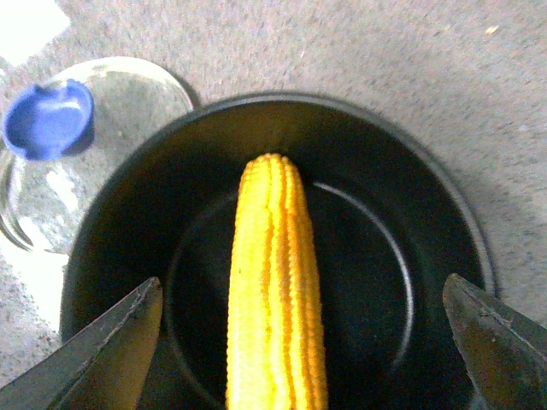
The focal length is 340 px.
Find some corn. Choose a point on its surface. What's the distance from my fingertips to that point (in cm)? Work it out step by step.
Where the fingertips would meet: at (300, 285), depth ≈ 10.0 cm
Corn: at (273, 283), depth ≈ 16.1 cm
Forward = object depth - fingertip depth = 16.1 - 10.0 = 6.1 cm
Right of the fingertips ≈ -0.8 cm
Down from the fingertips ≈ 1.3 cm
Total distance = sqrt(forward^2 + right^2 + down^2) = sqrt(6.1^2 + (-0.8)^2 + 1.3^2) = 6.3 cm
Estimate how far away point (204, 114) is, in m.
0.162
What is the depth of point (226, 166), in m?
0.203
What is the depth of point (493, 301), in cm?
8.4
